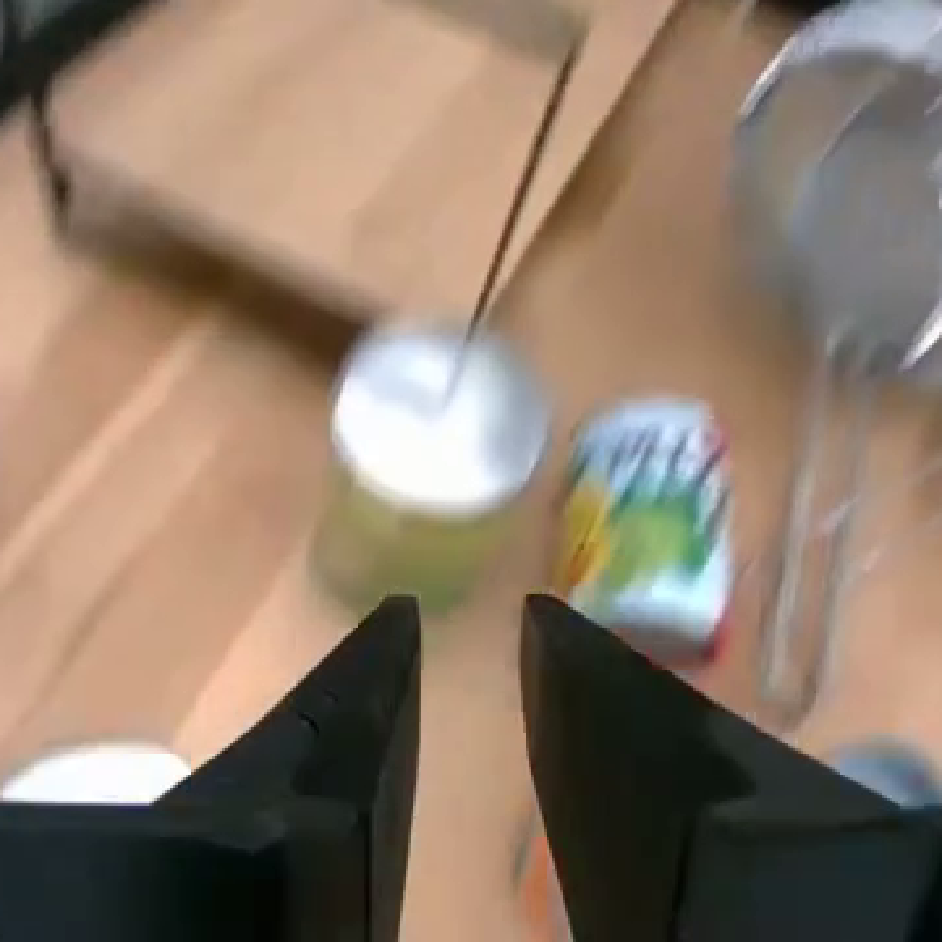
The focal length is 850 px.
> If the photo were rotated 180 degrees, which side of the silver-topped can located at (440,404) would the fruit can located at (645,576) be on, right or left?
left
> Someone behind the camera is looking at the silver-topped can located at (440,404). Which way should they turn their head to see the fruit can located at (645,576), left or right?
right
